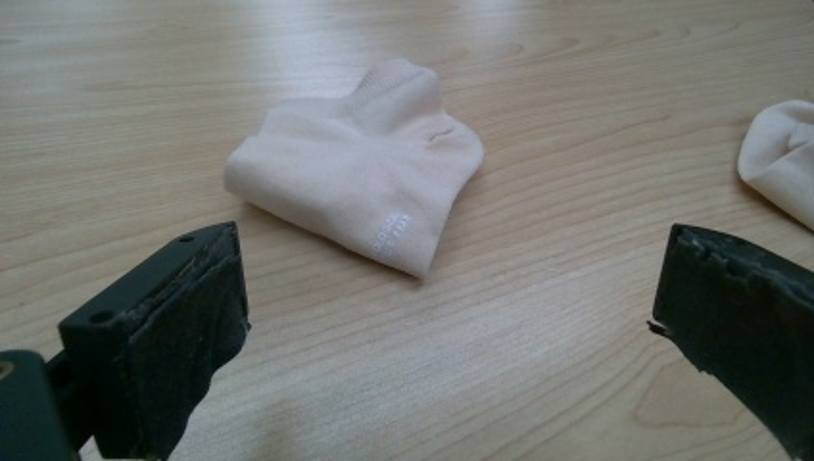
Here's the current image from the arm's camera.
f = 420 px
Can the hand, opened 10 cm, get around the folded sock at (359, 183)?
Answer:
Yep.
